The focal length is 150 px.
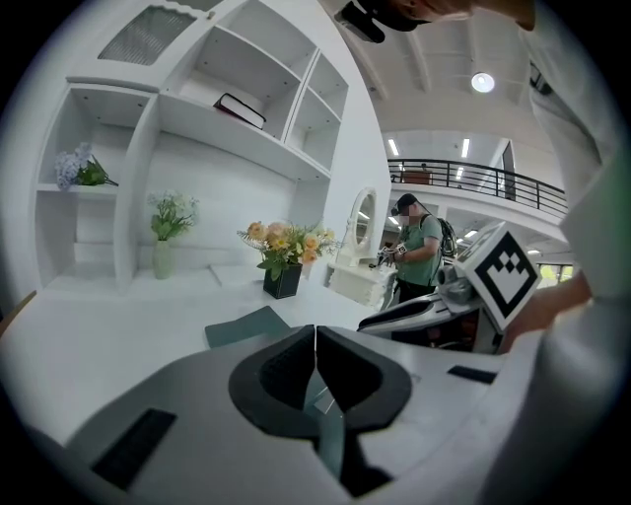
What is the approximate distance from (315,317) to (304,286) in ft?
0.724

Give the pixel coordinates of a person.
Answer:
(420, 252)

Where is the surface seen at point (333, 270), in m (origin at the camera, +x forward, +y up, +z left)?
(1.318, -0.159, -0.161)

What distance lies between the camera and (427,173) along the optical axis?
11.314ft

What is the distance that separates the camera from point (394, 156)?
4360 millimetres

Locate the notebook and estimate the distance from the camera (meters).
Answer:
(245, 325), 0.290 meters

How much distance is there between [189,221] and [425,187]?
4887 millimetres

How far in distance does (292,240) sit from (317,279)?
3.177ft

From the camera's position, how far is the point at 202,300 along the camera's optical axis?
343 mm

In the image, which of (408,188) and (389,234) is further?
(389,234)

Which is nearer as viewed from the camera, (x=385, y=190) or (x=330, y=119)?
(x=330, y=119)

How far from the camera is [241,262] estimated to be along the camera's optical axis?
2.266ft

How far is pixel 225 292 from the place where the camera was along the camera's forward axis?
419 millimetres

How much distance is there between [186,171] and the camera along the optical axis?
16.44 inches

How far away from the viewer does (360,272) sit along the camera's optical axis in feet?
3.942

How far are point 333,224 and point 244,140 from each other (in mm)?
906

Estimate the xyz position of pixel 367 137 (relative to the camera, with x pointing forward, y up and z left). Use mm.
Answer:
(1301, 1227, -547)

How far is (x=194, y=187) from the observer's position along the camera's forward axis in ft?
1.510

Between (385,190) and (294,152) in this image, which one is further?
(385,190)
